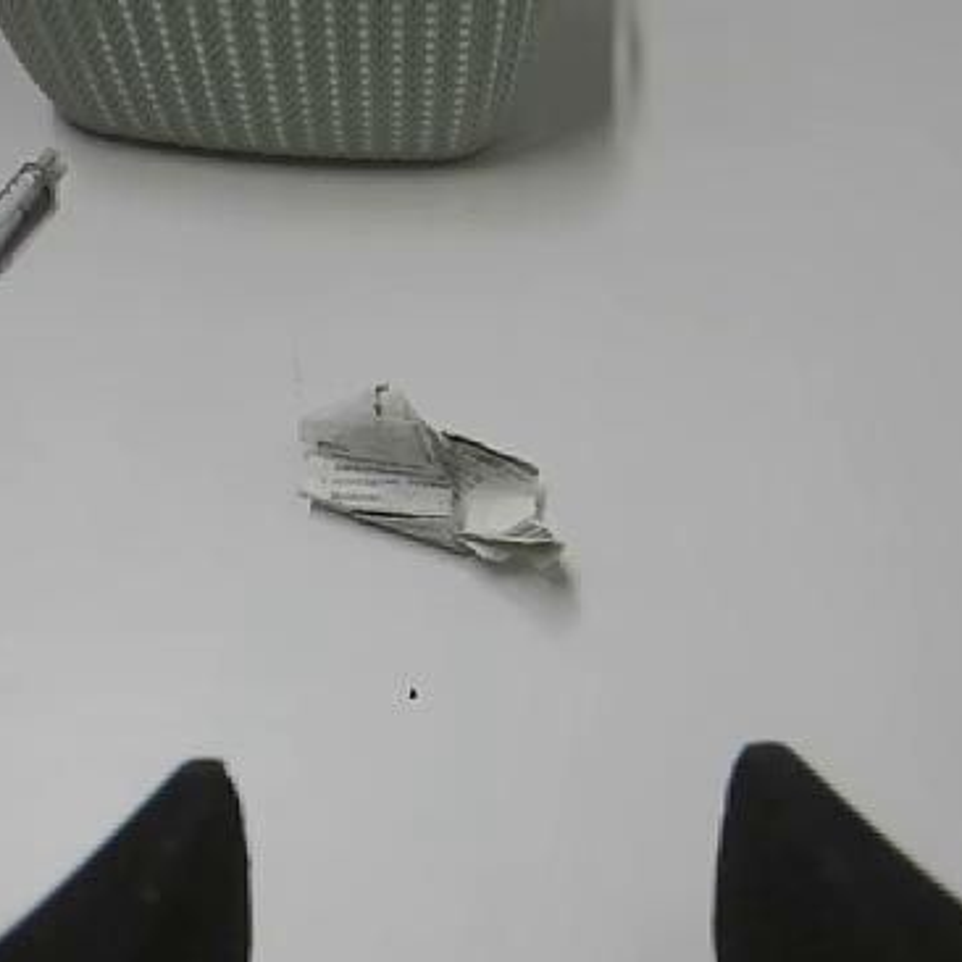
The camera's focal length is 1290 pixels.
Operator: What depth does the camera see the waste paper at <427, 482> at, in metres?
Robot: 0.39 m
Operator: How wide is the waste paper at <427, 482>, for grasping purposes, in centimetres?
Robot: 3 cm
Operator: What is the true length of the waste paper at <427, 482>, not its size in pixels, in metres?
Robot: 0.08 m
